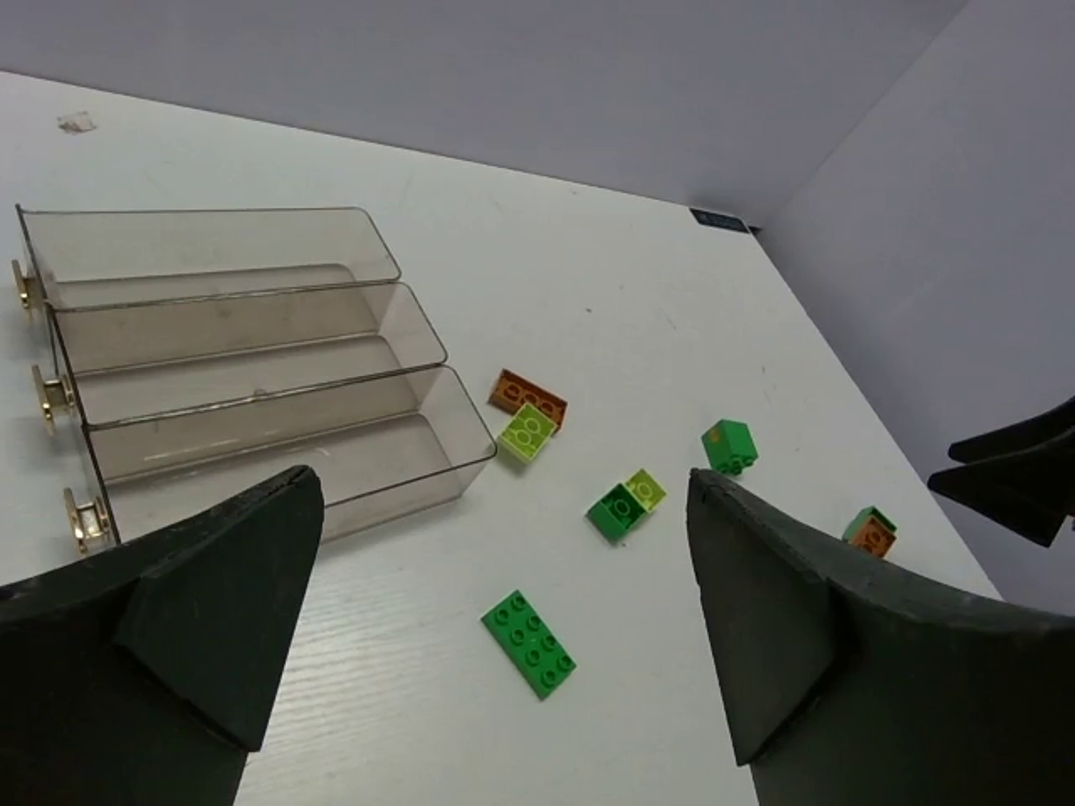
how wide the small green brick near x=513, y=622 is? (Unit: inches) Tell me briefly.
1.3 inches, roughly.
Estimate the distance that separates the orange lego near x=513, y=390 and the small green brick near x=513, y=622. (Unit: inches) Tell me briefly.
About 7.8 inches apart.
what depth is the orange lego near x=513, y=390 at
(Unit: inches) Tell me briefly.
Roughly 21.8 inches from the viewpoint.
